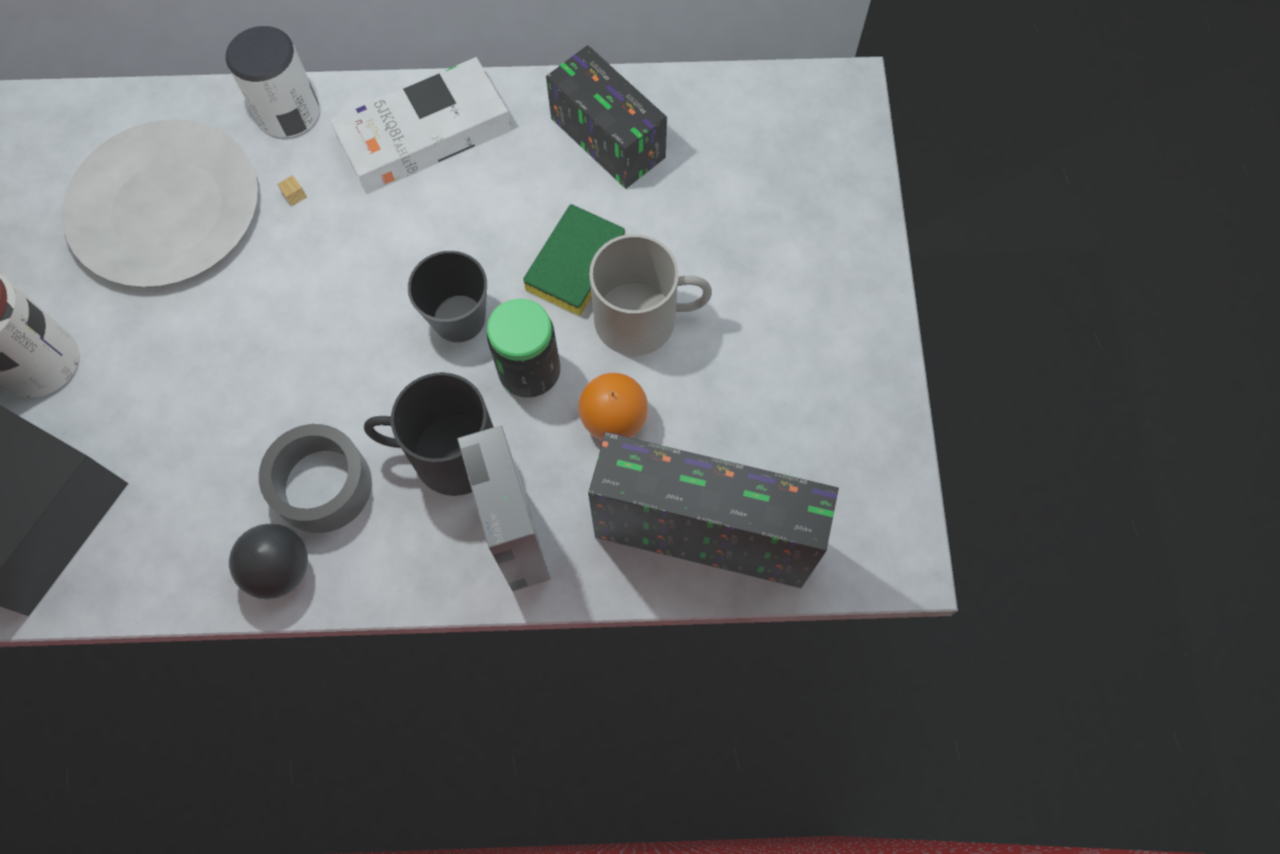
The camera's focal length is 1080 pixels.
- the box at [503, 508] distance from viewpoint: 917 mm
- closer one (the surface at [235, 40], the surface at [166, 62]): The surface at [235, 40]
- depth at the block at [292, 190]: 1212 mm
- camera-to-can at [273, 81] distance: 1167 mm
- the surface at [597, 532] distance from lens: 1071 mm
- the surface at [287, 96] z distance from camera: 1197 mm
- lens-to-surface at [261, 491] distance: 1062 mm
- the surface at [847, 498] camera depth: 1109 mm
